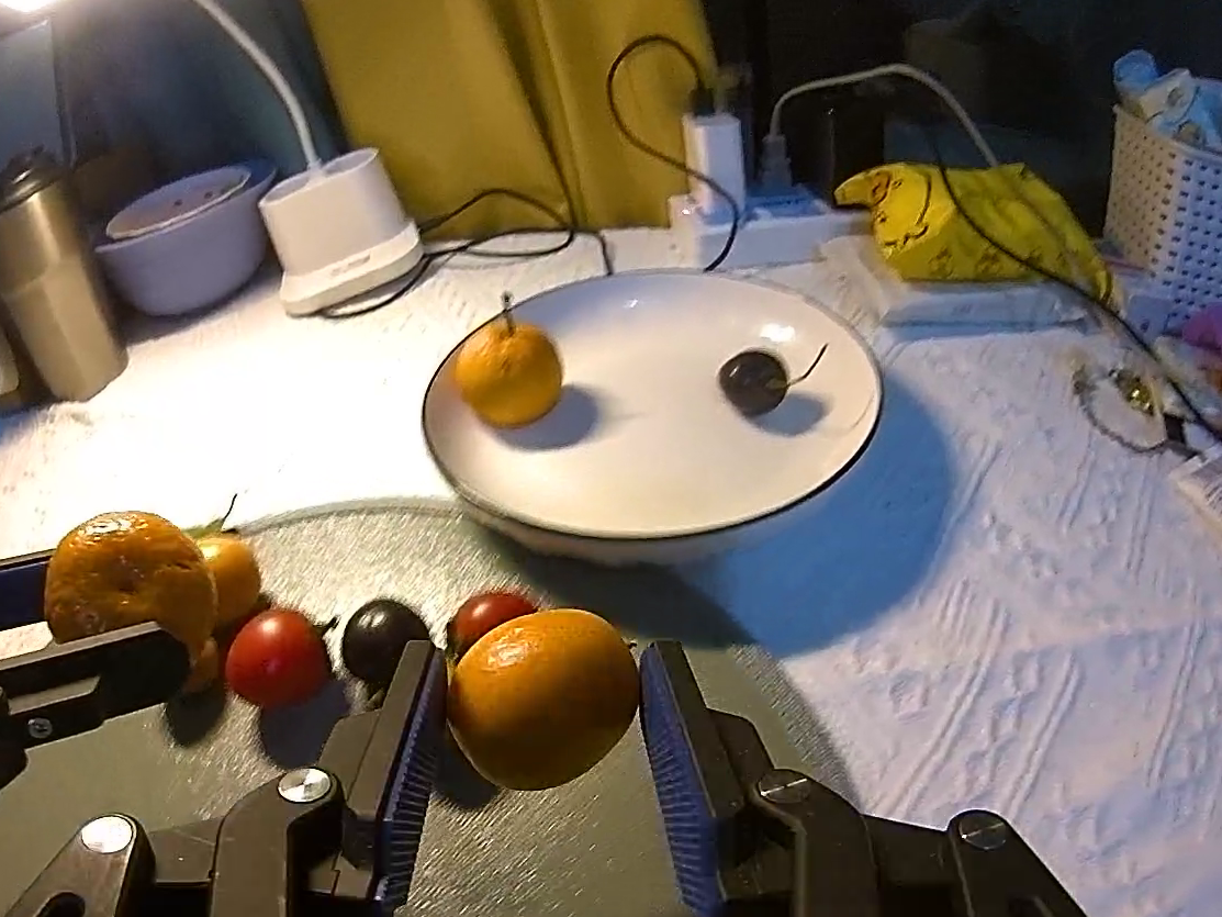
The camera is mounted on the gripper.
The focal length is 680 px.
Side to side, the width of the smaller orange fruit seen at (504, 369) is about 4.5 centimetres.
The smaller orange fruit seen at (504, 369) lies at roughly 26.4 centimetres from the camera.
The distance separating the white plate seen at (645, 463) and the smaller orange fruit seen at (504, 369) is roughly 6.6 centimetres.
